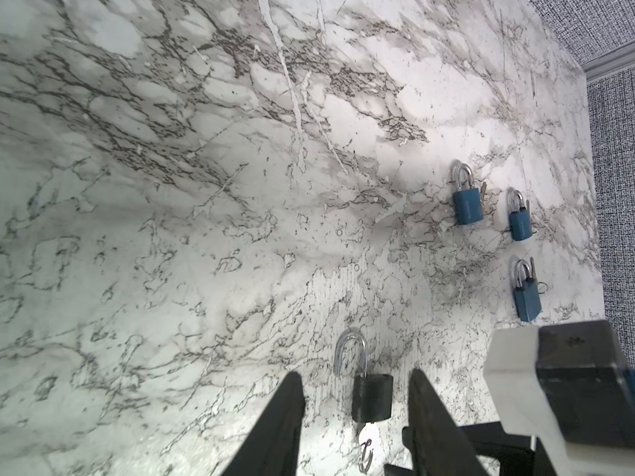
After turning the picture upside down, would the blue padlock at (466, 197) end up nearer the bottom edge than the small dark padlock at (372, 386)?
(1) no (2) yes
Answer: (2)
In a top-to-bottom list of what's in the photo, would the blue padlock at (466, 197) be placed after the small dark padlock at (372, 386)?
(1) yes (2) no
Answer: (2)
